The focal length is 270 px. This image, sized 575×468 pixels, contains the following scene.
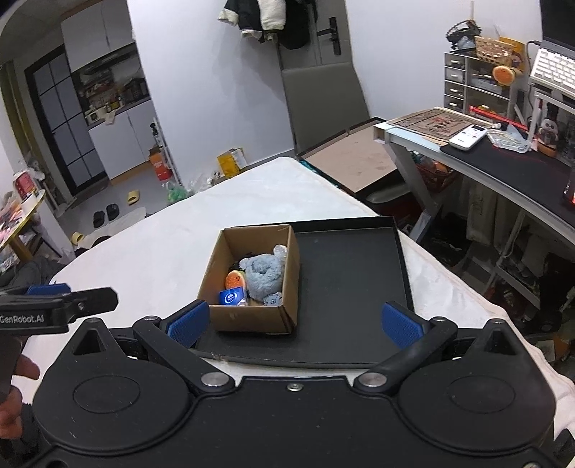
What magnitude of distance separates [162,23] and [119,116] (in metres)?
1.459

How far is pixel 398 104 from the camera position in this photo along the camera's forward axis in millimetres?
962

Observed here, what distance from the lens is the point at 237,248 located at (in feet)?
1.947

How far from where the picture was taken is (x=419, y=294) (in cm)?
47.1

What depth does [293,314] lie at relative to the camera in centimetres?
45.5

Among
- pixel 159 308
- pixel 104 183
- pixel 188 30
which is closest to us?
pixel 159 308

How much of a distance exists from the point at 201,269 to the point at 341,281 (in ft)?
1.117

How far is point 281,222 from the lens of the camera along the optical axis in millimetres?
715

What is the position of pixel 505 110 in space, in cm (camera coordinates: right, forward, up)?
(55.6, 48.1, 33.2)

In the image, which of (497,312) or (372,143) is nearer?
(497,312)

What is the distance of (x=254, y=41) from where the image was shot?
1437 mm

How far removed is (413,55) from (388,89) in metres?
0.217

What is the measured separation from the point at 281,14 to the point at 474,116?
1.072 meters

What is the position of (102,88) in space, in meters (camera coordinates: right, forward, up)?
(-2.201, 2.125, 1.705)

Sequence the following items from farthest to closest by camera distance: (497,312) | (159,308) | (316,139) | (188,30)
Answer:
(188,30), (316,139), (159,308), (497,312)

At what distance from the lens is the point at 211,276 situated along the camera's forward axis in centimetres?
48.9

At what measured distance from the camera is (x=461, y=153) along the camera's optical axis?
1.363 ft

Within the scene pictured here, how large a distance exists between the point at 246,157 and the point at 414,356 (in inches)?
77.17

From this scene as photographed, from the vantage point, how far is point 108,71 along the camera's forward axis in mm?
2066

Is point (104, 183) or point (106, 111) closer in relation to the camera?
point (106, 111)

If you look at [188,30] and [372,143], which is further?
[188,30]

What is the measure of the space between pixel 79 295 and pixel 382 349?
43.5 centimetres

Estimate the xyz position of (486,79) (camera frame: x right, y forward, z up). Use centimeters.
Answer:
(50.8, 48.1, 41.7)
